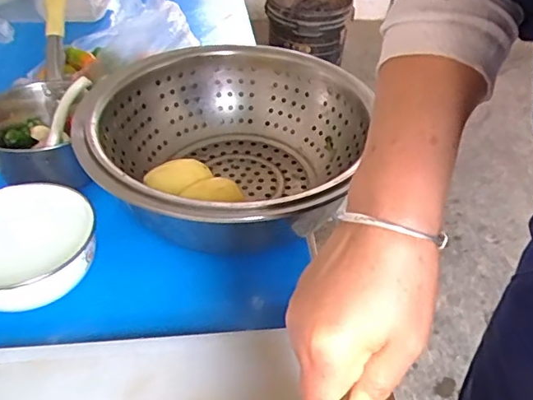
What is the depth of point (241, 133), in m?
0.583
